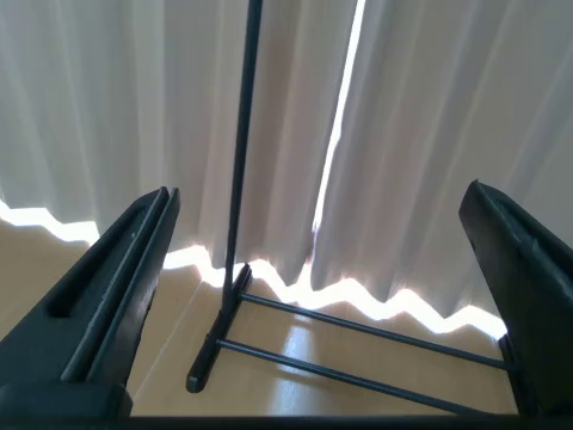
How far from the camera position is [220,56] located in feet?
2.866

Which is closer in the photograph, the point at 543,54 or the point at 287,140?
the point at 543,54

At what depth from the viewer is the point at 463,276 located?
3.335 ft

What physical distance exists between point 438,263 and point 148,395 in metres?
0.769

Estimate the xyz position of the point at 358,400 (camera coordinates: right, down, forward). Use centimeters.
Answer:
(16.5, 42.2, 88.5)

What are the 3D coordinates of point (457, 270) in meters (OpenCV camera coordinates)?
(0.449, 0.144, 1.015)

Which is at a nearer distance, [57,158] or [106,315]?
[106,315]

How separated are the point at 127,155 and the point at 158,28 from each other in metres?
0.381

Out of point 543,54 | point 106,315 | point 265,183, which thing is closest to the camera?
point 106,315

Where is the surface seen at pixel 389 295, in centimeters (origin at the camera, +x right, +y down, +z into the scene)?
(29.2, 22.6, 109.9)

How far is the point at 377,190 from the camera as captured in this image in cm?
96.7

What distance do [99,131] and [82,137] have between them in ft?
0.170

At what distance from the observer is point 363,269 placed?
3.589 feet

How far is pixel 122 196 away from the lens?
1.154 meters

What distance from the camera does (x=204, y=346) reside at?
0.911 m

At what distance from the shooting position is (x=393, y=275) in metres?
1.064

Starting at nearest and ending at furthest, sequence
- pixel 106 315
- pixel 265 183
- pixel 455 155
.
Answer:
pixel 106 315 < pixel 455 155 < pixel 265 183

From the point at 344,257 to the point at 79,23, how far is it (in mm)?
863

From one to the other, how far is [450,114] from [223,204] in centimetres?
59.2

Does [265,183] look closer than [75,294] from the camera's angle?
No

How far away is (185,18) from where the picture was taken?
82.4cm

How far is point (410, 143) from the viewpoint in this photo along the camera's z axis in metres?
0.880

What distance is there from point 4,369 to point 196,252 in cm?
112.0
